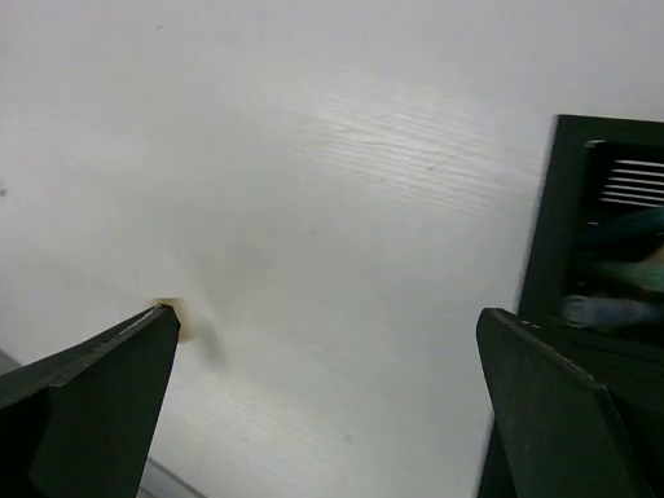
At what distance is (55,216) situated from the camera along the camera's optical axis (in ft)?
1.59

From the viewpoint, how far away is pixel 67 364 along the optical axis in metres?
0.10

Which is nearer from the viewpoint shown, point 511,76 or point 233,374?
point 511,76

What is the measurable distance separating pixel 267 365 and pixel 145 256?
0.15 metres

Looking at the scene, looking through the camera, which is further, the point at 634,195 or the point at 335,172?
the point at 335,172

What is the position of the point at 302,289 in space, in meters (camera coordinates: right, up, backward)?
(-0.022, -0.030, -0.379)

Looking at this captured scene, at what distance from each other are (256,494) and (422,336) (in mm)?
167

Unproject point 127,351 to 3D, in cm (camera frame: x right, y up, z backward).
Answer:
(-4.6, -2.3, -11.5)

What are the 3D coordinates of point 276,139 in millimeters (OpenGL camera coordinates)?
(-45, 88, -408)

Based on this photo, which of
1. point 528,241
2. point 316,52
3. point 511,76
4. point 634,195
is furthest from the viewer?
point 316,52

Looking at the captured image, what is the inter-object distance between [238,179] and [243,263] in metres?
0.07

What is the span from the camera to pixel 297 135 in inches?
15.83

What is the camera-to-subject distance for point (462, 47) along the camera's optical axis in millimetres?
364

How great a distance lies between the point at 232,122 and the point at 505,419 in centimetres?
35.9

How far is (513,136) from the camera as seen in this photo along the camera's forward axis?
34.1cm

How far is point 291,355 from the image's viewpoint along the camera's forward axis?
0.37 metres

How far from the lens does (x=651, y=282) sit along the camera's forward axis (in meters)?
0.21

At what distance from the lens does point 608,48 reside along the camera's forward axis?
32.8 centimetres

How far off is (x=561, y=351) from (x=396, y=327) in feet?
0.81

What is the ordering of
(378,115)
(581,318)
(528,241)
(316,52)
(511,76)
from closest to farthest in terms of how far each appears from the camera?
(581,318), (528,241), (511,76), (378,115), (316,52)

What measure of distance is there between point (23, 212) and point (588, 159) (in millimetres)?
510

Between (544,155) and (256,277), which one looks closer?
(544,155)

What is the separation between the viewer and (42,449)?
81mm
